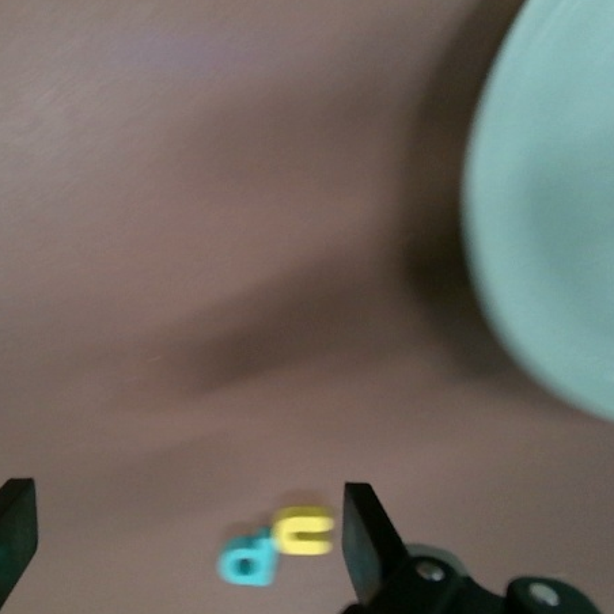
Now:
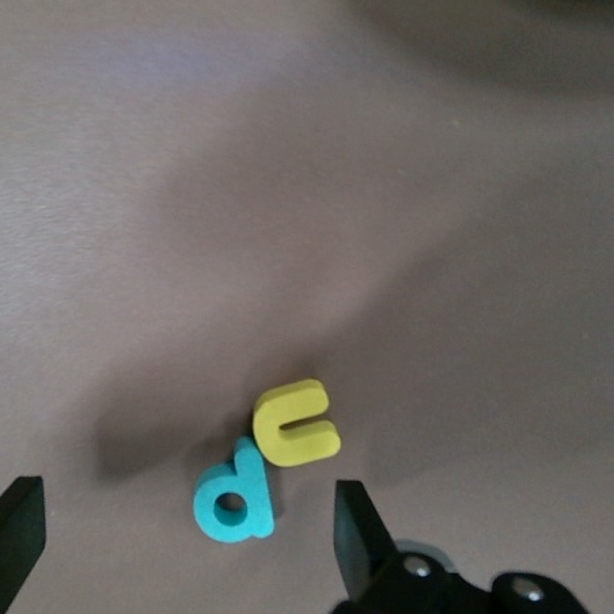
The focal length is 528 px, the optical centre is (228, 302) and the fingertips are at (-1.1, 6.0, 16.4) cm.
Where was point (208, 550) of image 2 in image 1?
[220, 587]
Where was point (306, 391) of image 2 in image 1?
[316, 518]
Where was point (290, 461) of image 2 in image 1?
[294, 552]
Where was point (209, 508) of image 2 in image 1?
[228, 564]
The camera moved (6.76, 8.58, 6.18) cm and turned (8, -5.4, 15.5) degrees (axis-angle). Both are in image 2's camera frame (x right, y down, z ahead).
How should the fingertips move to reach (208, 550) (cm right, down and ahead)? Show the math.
Match in image 1: (220, 587)
Lens distortion: small
With the camera's turn undone = (220, 587) rotated by (-8, 5.4, -15.5) degrees = (366, 677)
Parallax in x = 366 - 208 = 158 px
Pixels from centre = 366 - 228 = 138 px
Depth = (focal length * move right - pixels from centre * move ahead) / parallax = (528 * 6.76 - 138 * 6.18) / 158 = (3569.28 - 852.84) / 158 = 2716.44 / 158 = 17.2 cm
Right of the camera = (x - centre x) * depth / focal length = (208 - 228) * 17.2 / 528 = -0.7 cm
Down from the camera = (y - centre y) * depth / focal length = (550 - 302) * 17.2 / 528 = 8.1 cm
From the fingertips = (right, down, depth) - fingertips = (-0.7, 8.1, 17.2) - (-1.1, 6.0, 16.4) = (0.4, 2.1, 0.8) cm
Between the fingers? no
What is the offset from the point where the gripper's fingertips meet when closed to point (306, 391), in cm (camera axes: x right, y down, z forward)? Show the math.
Match in image 1: (316, 518)
Lens distortion: small
With the camera's turn undone = (316, 518) rotated by (-8, 5.4, -15.5) degrees = (446, 574)
Parallax in y = 574 - 391 = 183 px
Pixels from centre = 574 - 302 = 272 px
Depth = (focal length * move down - pixels from centre * move ahead) / parallax = (528 * 8.58 - 272 * 6.18) / 183 = (4530.24 - 1680.96) / 183 = 2849.28 / 183 = 15.6 cm
Right of the camera = (x - centre x) * depth / focal length = (306 - 228) * 15.6 / 528 = 2.3 cm
Down from the camera = (y - centre y) * depth / focal length = (391 - 302) * 15.6 / 528 = 2.6 cm
From the fingertips = (right, down, depth) - fingertips = (2.3, 2.6, 15.6) - (-1.1, 6.0, 16.4) = (3.4, -3.4, -0.8) cm
Between the fingers? no
